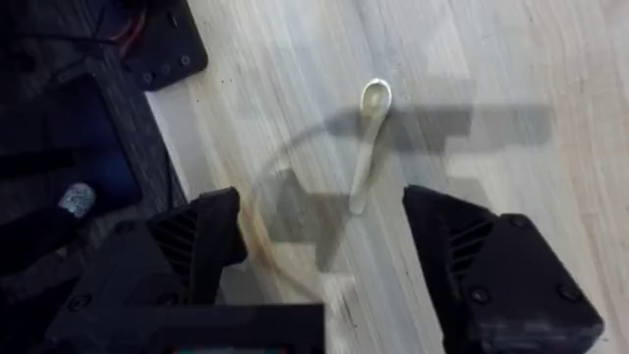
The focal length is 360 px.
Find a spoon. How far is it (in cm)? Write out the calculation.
Pixel: (376, 97)
Endpoints: (348, 207), (381, 80)
Apparent size = sqrt((381 - 348)^2 + (207 - 80)^2) = 131 px
True size: about 10.6 cm
Distance from the camera = focal length * true size / apparent size = 360 * 10.6 / 131 = 29.1 cm
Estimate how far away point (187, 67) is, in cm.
30.3
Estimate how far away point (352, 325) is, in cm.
32.3
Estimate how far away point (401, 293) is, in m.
0.308
